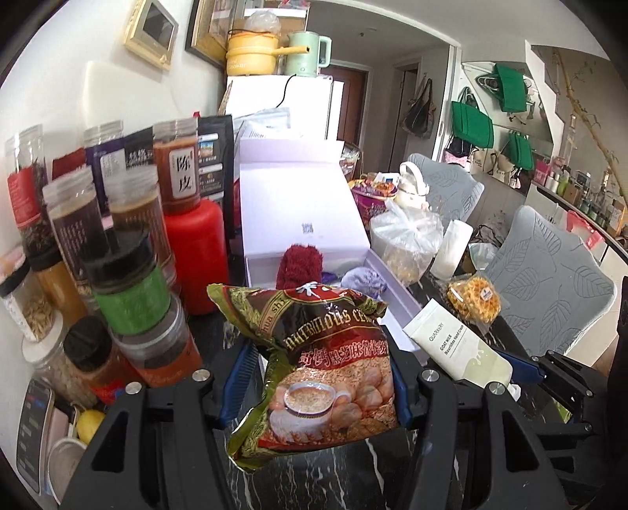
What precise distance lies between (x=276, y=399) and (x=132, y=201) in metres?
0.207

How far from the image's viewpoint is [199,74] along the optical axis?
0.608 metres

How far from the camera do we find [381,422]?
0.068 metres

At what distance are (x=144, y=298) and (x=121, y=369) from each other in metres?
0.102

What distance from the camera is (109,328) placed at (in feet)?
0.516

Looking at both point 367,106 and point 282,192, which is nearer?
point 282,192

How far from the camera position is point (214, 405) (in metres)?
0.065

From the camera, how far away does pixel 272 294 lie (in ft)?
0.312

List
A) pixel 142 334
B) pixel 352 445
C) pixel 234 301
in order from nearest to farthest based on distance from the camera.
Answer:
pixel 234 301 → pixel 142 334 → pixel 352 445

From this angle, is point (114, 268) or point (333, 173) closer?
point (114, 268)

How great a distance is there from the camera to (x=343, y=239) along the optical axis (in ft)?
1.390

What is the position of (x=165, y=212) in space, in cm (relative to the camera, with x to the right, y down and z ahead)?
(-18.6, -6.7, 25.8)

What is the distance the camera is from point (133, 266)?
14.2 cm

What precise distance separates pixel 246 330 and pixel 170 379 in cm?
17.8

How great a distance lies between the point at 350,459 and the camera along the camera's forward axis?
0.191 metres

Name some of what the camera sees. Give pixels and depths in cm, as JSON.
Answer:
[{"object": "open white box", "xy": [306, 220], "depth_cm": 42.3}, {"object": "cereal bag", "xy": [325, 369], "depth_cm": 8.0}, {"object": "red bottle", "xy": [197, 250], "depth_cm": 27.6}]

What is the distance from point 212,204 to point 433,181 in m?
0.838

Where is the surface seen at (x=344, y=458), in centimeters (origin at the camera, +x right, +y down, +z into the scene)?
(3.3, 20.3, 19.1)
